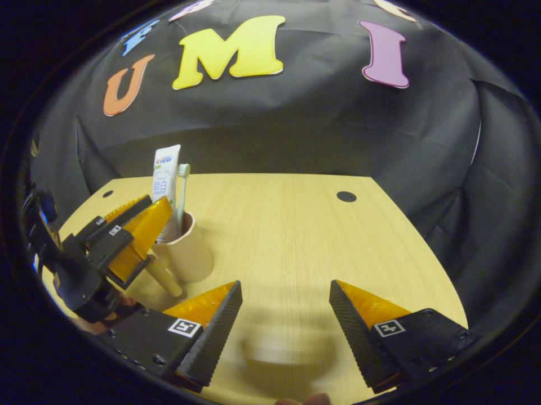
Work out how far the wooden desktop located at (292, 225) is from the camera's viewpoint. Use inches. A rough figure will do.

14

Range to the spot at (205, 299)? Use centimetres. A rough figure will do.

11

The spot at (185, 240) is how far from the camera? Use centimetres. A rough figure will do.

20

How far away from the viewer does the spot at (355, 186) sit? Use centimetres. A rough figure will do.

48

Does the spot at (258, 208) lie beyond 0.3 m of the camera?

Yes

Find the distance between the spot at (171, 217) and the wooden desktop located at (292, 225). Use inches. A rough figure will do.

9

